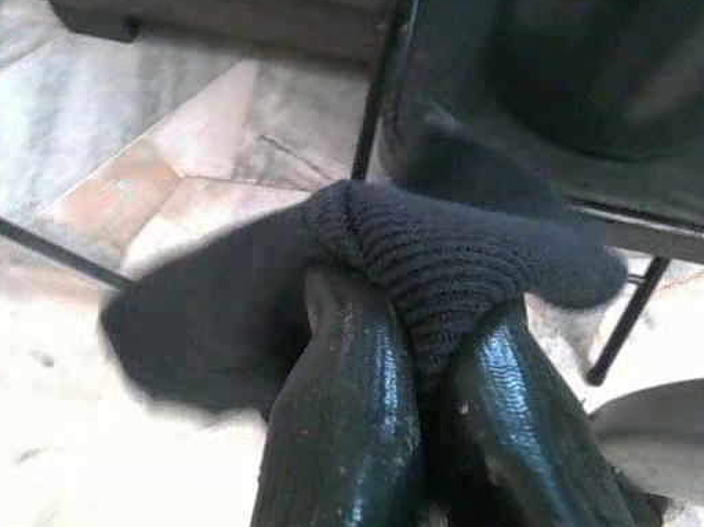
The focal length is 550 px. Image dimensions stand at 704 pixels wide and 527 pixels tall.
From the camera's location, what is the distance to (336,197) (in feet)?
0.290

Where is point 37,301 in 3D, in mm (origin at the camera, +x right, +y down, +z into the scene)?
(-432, 52, 761)

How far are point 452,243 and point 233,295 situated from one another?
64 mm

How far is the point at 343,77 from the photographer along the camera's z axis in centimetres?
95.1

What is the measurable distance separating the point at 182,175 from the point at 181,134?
7.7cm

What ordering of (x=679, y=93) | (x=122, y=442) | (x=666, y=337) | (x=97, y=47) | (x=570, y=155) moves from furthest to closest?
(x=97, y=47) > (x=666, y=337) > (x=122, y=442) > (x=570, y=155) > (x=679, y=93)

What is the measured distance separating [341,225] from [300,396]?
29mm

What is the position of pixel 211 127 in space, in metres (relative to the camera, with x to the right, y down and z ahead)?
(-0.227, -0.220, 0.887)

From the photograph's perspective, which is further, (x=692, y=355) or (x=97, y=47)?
(x=97, y=47)

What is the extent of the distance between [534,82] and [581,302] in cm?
40.8

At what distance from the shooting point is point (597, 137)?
453mm

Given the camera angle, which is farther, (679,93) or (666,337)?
(666,337)

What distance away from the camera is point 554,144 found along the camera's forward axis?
47.3 cm

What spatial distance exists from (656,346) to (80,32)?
1.052 meters

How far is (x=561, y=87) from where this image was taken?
1.441 feet

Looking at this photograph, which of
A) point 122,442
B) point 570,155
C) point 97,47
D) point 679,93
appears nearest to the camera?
point 679,93

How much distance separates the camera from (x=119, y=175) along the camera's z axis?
0.838 m

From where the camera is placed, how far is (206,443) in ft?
2.360

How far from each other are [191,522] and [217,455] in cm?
8.0

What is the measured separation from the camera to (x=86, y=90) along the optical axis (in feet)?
2.916

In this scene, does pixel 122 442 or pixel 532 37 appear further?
pixel 122 442

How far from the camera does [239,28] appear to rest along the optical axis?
0.845 m

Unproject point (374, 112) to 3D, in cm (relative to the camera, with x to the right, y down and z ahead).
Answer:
(2.5, -16.1, 58.0)
